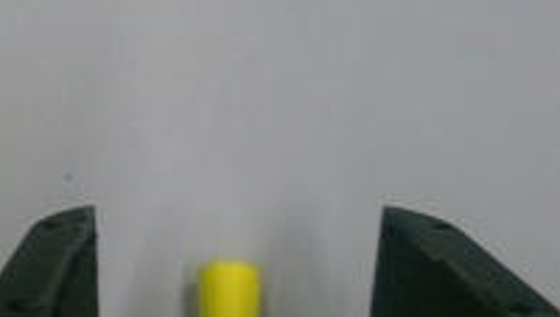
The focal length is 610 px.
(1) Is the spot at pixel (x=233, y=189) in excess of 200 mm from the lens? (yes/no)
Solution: no
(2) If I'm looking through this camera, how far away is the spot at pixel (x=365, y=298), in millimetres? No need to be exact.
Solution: 130
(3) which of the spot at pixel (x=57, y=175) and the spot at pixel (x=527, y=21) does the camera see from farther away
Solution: spot at pixel (x=527, y=21)
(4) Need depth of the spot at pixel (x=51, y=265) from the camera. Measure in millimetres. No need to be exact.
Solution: 75
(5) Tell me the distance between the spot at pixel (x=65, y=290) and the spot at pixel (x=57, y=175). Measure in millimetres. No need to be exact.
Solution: 63
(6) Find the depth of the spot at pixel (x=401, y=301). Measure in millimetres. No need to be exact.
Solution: 92
